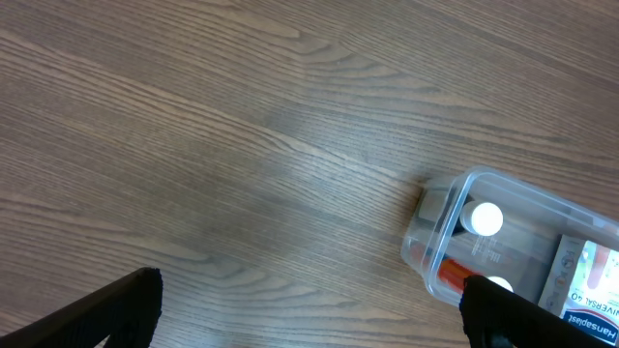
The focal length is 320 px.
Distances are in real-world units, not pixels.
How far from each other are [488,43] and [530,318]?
424 millimetres

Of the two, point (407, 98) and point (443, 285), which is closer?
point (443, 285)

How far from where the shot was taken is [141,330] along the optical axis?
0.085 meters

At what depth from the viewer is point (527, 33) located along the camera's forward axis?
402 mm

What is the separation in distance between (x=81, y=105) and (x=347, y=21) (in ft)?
1.042

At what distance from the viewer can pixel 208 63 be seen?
0.358 meters

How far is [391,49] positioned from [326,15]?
0.289 feet

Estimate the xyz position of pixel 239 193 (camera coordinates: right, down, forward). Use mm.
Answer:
(-82, 22, 362)

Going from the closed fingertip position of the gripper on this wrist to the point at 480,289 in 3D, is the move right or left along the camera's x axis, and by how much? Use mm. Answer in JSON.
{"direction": "right", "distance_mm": 48}

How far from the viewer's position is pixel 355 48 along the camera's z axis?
37.6cm

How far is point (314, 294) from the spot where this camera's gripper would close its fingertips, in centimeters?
29.8

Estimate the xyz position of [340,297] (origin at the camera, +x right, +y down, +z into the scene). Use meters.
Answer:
(0.036, 0.147, 0.376)

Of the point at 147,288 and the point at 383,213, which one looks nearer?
the point at 147,288

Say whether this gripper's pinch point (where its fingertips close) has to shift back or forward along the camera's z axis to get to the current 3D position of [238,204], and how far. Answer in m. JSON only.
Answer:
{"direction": "forward", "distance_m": 0.267}

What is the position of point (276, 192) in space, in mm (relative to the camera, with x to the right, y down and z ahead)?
(-40, 21, 367)

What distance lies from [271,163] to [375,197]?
0.131m

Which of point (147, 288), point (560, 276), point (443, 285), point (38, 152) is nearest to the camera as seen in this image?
point (147, 288)

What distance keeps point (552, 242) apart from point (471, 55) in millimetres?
266

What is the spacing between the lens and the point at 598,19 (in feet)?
1.353

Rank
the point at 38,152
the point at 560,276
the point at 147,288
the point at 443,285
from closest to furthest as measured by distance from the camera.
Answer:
1. the point at 147,288
2. the point at 443,285
3. the point at 38,152
4. the point at 560,276

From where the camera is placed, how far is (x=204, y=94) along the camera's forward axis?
357 millimetres

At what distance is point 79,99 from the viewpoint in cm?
34.3

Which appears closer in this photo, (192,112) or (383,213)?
(192,112)

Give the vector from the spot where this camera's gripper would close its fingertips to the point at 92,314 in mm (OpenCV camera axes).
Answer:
(-46, -4, -29)

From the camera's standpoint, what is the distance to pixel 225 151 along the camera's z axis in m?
0.360

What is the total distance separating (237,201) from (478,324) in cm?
30.5

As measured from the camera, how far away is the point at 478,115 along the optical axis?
15.54 inches
